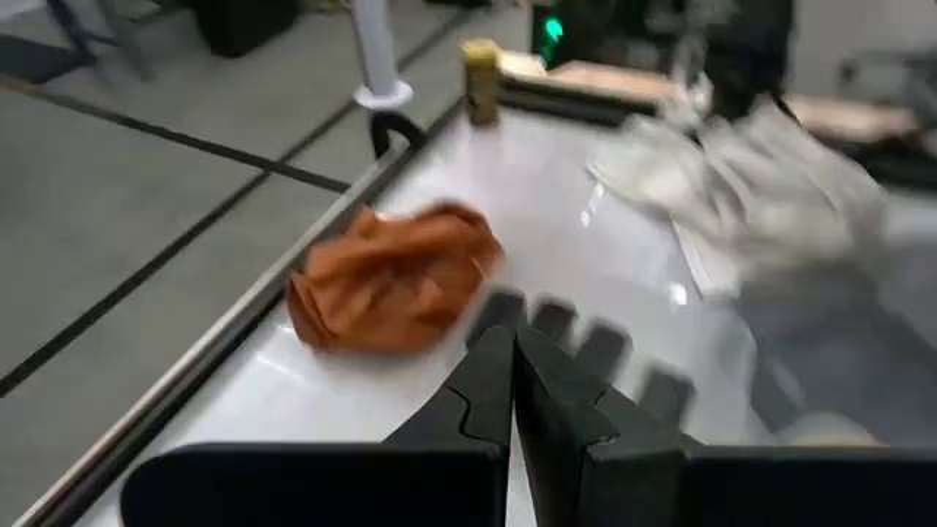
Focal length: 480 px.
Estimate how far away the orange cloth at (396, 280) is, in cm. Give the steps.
Actual size ≈ 18.1 cm
Edges: (287, 289), (487, 273)
Size in the image = √((487 − 287)² + (289 − 273)²) = 201 px
Distance = focal length × actual size ÷ size in the image = 480 × 18.1 ÷ 201 = 43.2 cm
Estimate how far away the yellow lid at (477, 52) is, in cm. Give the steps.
Actual size ≈ 4.6 cm
Edges: (462, 51), (498, 54)
Size in the image = √((498 − 462)² + (54 − 51)²) = 36 px
Distance = focal length × actual size ÷ size in the image = 480 × 4.6 ÷ 36 = 61.3 cm
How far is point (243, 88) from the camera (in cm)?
279.6
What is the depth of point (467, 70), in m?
0.64
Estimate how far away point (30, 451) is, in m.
1.32
